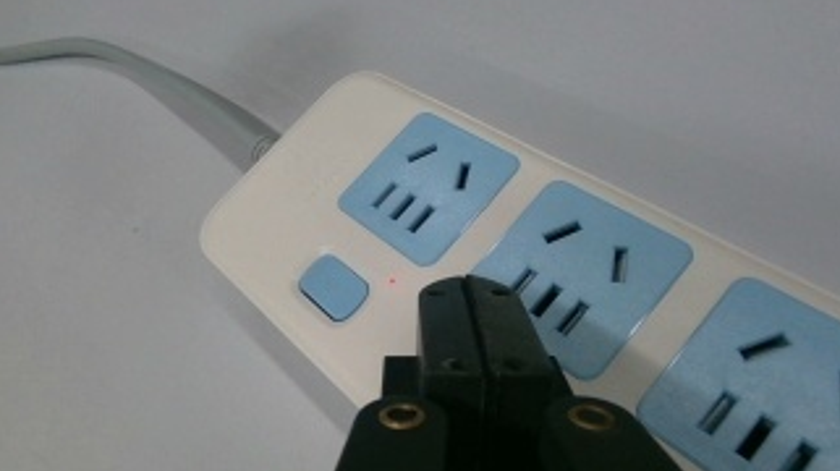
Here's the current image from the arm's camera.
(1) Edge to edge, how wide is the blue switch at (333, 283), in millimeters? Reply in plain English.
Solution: The blue switch at (333, 283) has a width of 11 millimeters.
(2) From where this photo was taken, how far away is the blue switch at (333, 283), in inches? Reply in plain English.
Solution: From where the picture was taken, the blue switch at (333, 283) is about 5.2 inches away.
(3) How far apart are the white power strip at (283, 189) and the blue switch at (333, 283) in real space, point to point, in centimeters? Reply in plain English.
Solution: Taking depth into account, the white power strip at (283, 189) and the blue switch at (333, 283) are 3.5 centimeters apart.
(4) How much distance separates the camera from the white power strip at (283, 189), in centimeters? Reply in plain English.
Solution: The distance from the camera to the white power strip at (283, 189) is 15.0 centimeters.
